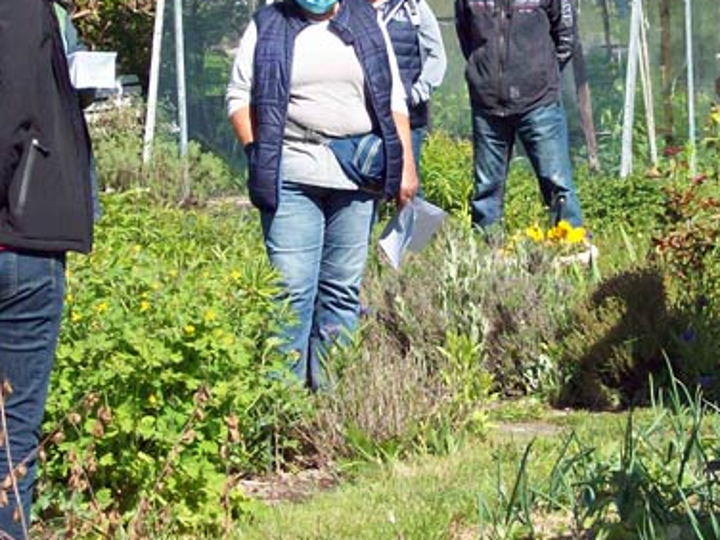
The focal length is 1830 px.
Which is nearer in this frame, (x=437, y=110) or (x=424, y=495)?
(x=424, y=495)

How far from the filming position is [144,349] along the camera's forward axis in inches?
205

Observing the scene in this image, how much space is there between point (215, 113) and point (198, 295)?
29.6 ft

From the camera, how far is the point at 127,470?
5297 mm

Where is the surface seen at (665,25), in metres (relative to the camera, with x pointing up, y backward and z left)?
(1.65, -12.22, -2.06)

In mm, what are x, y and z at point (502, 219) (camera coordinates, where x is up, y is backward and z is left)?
(265, -9518, -743)

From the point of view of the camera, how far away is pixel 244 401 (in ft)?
17.9

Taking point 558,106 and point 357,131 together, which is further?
point 558,106

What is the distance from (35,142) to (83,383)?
1336mm

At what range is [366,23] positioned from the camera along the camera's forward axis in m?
6.54

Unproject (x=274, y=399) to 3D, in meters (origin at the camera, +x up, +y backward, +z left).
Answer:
(-0.42, -6.02, 0.28)

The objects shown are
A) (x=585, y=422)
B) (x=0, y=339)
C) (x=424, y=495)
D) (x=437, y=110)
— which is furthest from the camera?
(x=437, y=110)

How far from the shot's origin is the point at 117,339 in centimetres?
526

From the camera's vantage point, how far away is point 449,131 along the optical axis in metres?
13.2

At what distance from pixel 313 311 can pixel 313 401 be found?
1.65ft

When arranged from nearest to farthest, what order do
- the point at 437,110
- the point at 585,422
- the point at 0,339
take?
the point at 0,339, the point at 585,422, the point at 437,110

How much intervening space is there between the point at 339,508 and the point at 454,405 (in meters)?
1.14

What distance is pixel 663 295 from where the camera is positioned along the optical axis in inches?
269

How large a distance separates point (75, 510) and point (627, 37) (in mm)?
7733

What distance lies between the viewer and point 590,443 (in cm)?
571

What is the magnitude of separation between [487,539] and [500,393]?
2.52 meters

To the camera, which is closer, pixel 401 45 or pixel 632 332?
pixel 632 332

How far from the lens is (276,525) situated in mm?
5228
